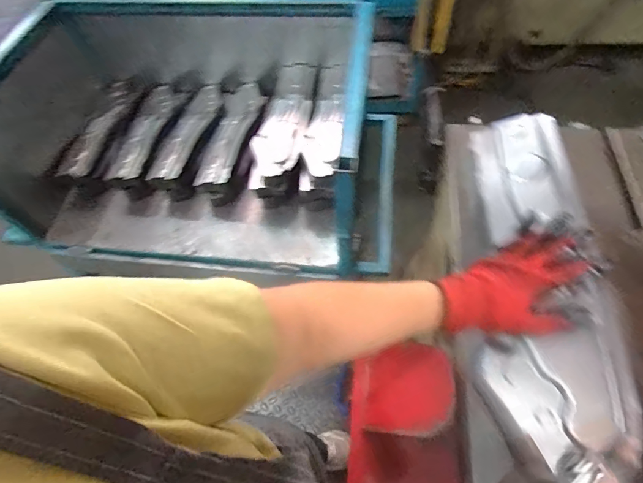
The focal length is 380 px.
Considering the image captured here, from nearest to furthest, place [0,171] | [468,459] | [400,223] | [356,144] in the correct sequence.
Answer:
[468,459] < [356,144] < [0,171] < [400,223]

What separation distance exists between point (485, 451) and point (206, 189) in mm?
1010

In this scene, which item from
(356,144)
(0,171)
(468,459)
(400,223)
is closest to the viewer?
(468,459)

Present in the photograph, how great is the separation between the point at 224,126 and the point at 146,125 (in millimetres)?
285

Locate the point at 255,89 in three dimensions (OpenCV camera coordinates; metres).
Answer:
(-0.238, -0.548, 1.367)

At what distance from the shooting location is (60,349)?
0.570 feet

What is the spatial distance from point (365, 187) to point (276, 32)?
795 mm

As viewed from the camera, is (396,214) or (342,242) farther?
(396,214)

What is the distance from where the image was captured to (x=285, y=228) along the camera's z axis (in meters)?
1.17

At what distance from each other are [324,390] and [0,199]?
3.760 ft

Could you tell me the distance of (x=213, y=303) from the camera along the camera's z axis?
0.28 m

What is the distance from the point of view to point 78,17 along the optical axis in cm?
124.4

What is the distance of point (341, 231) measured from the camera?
3.739 feet

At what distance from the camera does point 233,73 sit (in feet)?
4.80

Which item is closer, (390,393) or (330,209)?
(390,393)

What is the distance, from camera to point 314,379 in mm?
1325

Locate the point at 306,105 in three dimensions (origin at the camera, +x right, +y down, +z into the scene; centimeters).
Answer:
(-4.8, -43.2, 119.9)

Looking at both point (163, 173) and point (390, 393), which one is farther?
point (163, 173)

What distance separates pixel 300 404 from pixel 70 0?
1.54m

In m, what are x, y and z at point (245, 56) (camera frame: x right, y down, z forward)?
(-0.278, -0.680, 1.388)

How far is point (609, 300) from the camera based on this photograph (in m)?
0.41

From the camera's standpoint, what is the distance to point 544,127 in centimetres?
52.0

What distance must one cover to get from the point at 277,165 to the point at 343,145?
1.328ft
